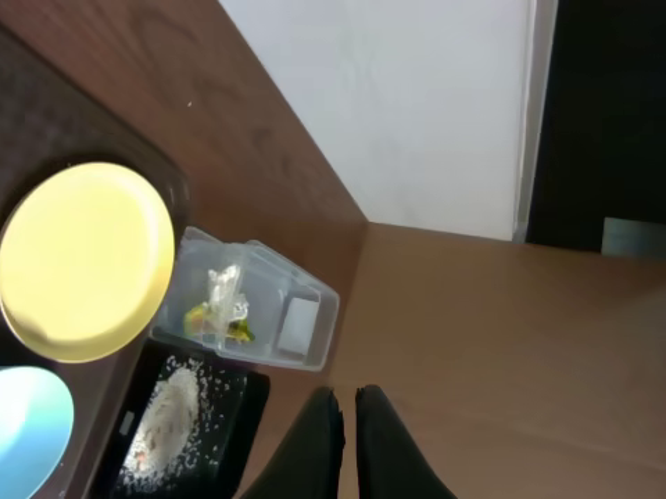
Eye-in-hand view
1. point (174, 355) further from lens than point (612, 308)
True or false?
false
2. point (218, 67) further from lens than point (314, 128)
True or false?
false
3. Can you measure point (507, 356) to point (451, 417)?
Looks like 17.7 centimetres.
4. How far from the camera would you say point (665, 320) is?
It's roughly 88.9 centimetres from the lens.
